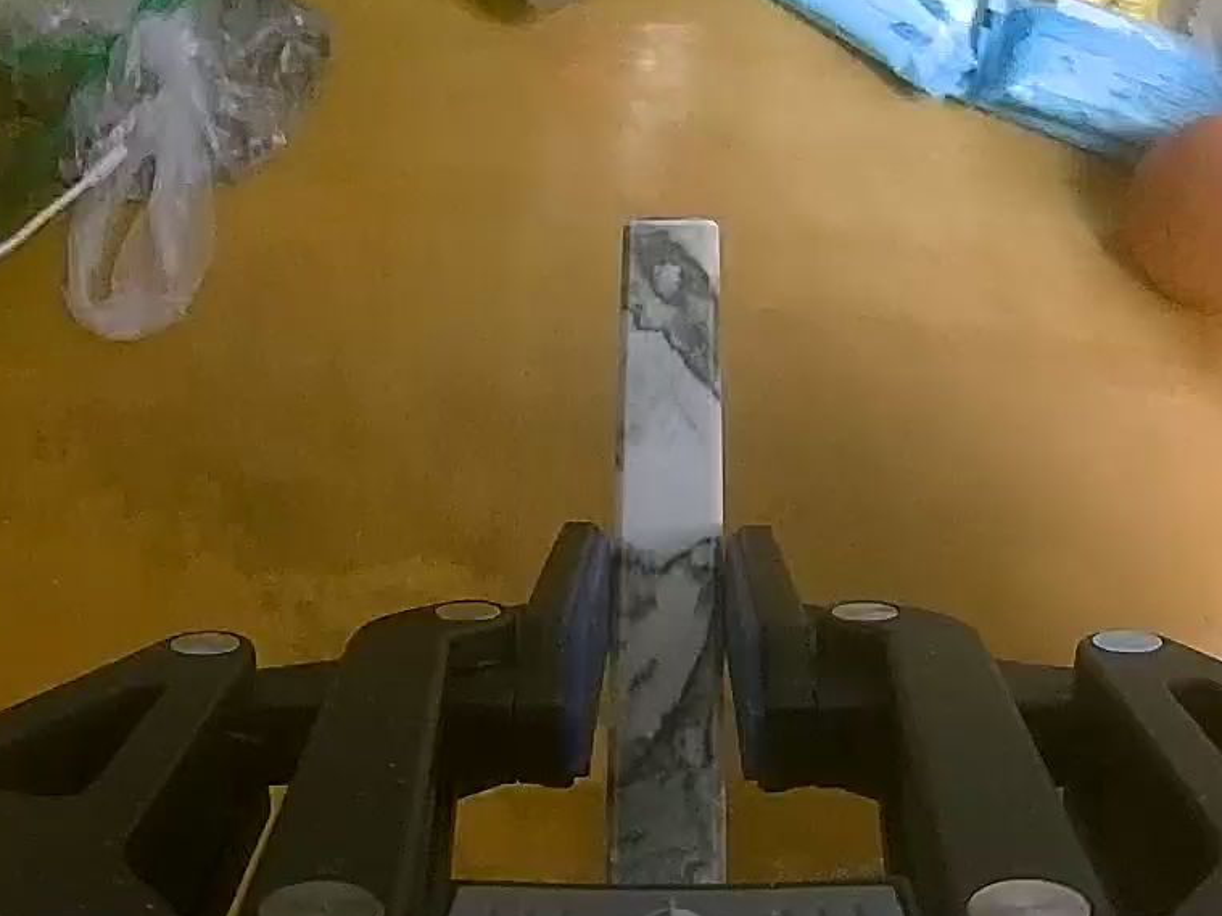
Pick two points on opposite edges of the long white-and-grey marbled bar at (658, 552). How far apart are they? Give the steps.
Physical span ≈ 1.2 cm
Endpoints: (615, 552), (718, 552)
Span in the image = 718 − 615 = 103 px
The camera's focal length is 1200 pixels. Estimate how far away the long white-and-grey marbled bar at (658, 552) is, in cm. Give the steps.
Distance from the camera = focal length × physical span ÷ span in the image = 1200 × 1.2 ÷ 103 = 14.0 cm
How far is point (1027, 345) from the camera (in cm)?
42.4
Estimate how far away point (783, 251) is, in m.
0.431
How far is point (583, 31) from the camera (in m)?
0.492
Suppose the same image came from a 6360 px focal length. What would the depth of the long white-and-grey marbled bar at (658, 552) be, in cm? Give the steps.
Distance from the camera = focal length × physical span ÷ span in the image = 6360 × 1.2 ÷ 103 = 74.1 cm
